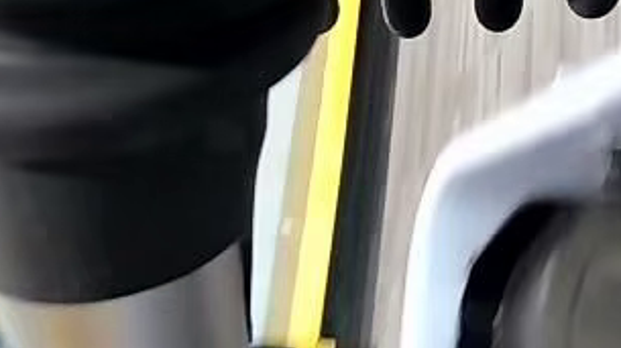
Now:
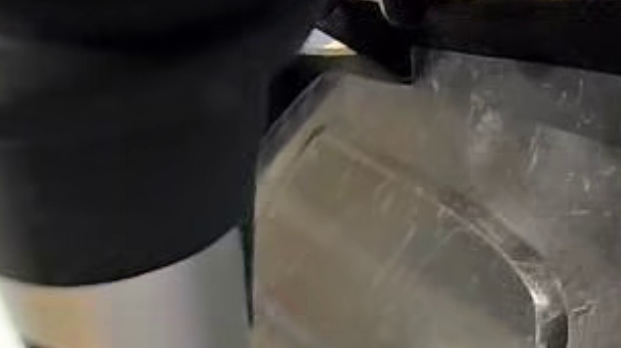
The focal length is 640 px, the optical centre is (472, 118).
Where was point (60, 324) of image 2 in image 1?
on the gripper
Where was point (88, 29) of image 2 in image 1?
on the gripper
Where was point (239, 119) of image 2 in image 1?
on the gripper
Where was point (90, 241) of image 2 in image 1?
on the gripper
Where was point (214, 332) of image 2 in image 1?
on the gripper
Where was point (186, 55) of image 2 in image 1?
on the gripper
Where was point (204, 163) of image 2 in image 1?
on the gripper
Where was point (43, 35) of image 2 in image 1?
on the gripper
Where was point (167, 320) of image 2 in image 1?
on the gripper
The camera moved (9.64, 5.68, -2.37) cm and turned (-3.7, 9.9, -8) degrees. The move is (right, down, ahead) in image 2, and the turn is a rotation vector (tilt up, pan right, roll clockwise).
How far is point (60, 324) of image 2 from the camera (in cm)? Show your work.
Same point in image 1: it moves with the camera, so can't triangulate
Estimated depth: about 6.8 cm
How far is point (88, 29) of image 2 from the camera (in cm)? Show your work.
Same point in image 1: it moves with the camera, so can't triangulate
Estimated depth: about 5.1 cm
